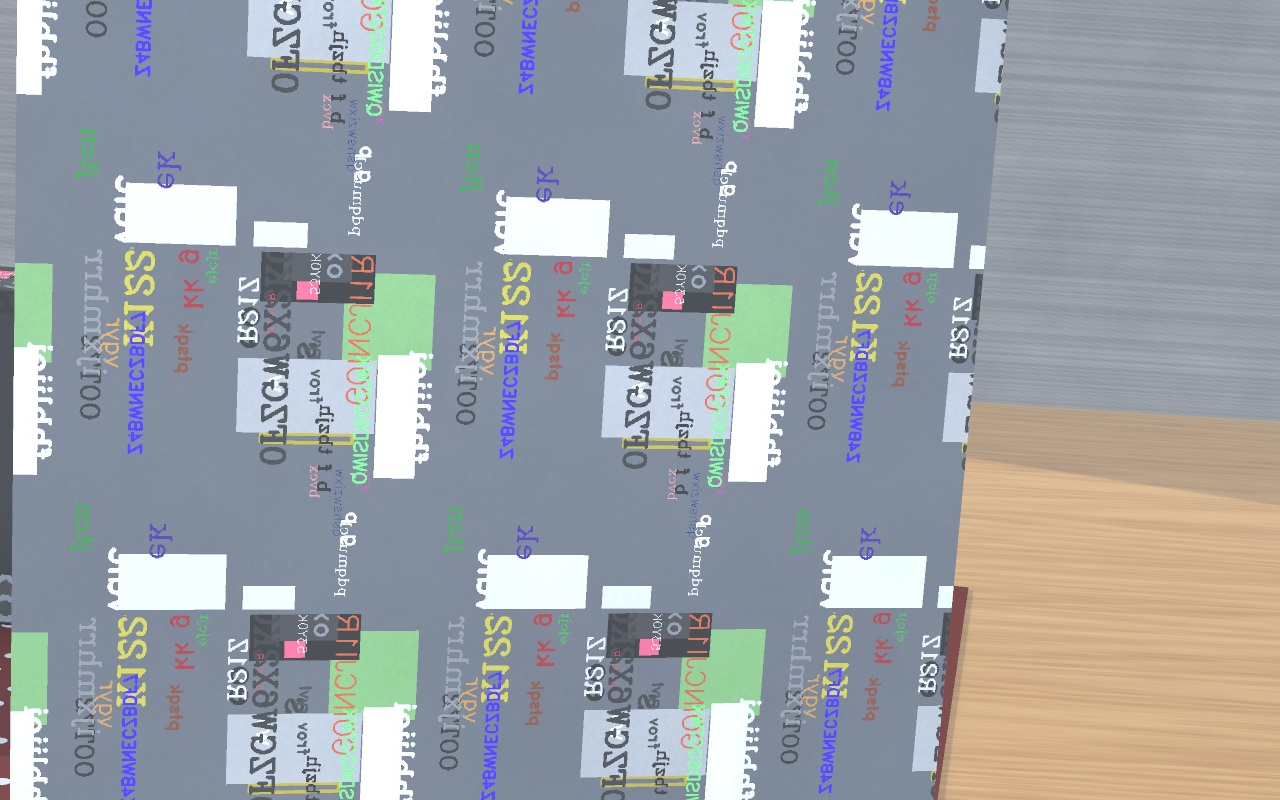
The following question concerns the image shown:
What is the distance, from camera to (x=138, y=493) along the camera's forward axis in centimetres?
37.2

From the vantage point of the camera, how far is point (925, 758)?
412mm

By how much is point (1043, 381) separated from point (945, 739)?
0.56 m

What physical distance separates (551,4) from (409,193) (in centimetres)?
3.7

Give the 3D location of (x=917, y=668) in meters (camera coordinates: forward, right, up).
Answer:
(0.408, 0.048, -0.047)

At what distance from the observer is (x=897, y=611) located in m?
0.41

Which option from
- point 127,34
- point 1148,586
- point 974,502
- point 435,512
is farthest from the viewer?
point 974,502

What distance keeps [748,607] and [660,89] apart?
89mm

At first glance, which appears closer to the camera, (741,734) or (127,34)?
(127,34)

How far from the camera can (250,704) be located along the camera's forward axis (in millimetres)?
383

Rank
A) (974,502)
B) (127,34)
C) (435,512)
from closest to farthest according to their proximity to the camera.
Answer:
1. (127,34)
2. (435,512)
3. (974,502)

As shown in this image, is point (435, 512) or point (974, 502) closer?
point (435, 512)

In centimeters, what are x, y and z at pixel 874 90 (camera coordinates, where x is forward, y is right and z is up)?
(38.4, 3.8, 5.1)

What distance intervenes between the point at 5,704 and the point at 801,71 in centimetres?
28.4

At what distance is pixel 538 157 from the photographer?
374 mm

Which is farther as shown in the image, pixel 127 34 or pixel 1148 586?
pixel 1148 586

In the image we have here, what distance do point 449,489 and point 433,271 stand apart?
36mm

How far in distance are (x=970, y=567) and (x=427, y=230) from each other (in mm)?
402

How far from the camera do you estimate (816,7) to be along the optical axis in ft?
1.24

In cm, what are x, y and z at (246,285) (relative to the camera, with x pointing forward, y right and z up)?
(36.9, -6.2, 1.8)

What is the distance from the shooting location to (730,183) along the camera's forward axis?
0.38 metres

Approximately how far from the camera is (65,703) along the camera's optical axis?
1.236 ft

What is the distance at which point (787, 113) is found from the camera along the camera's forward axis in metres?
0.38
